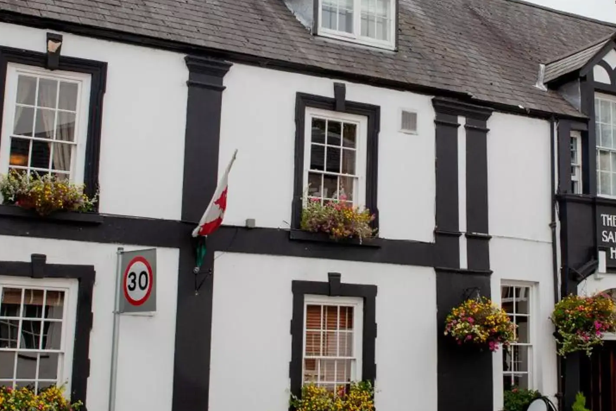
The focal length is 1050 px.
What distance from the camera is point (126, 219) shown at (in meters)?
14.9

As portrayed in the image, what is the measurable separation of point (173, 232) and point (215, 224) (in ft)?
3.20

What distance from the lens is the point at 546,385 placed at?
17.9 m

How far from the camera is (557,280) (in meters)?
18.3

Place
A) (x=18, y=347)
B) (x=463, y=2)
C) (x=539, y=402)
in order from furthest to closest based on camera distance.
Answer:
(x=463, y=2)
(x=539, y=402)
(x=18, y=347)

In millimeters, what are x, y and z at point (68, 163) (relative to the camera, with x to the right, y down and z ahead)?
(-3300, -584, 14813)

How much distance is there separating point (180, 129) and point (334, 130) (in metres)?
2.72

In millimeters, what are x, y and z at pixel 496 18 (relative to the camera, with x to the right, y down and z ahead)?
(4102, -4068, 22494)

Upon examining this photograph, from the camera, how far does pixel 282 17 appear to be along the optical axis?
17.7 meters

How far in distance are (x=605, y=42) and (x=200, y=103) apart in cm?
834

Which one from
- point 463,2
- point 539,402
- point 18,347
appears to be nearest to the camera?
point 18,347

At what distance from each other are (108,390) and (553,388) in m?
7.73

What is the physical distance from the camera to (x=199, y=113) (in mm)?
15601

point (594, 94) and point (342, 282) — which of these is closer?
point (342, 282)

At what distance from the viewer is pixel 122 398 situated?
14441 millimetres

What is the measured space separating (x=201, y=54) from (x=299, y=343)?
455 cm

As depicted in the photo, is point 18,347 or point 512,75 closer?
point 18,347

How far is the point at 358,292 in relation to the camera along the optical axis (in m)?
16.4

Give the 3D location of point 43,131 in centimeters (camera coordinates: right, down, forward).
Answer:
(-362, -103, 1470)

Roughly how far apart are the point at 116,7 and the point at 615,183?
9.84 m

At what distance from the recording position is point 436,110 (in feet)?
57.9

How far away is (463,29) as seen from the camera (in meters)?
20.9
